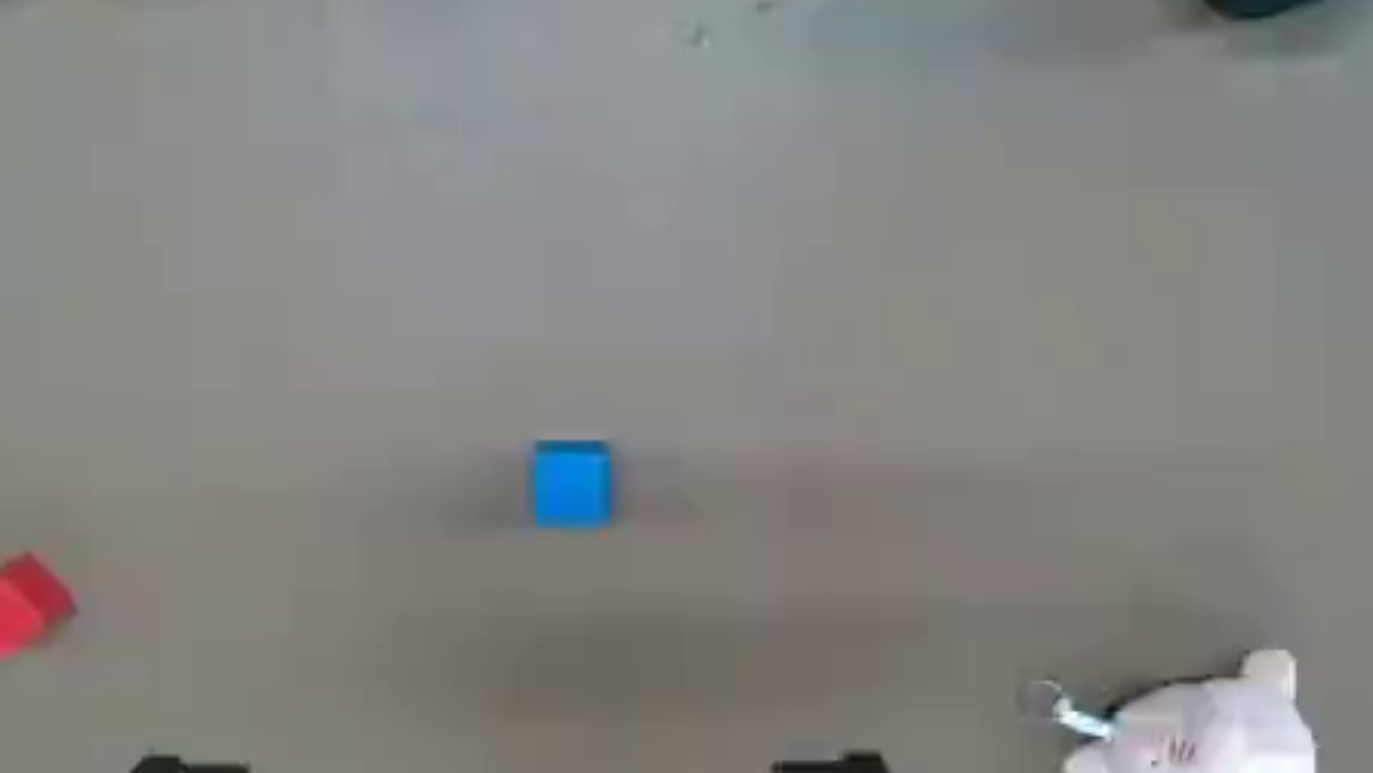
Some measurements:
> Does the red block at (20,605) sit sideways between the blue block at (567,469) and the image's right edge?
no
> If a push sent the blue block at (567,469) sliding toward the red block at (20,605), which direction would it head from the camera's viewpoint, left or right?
left
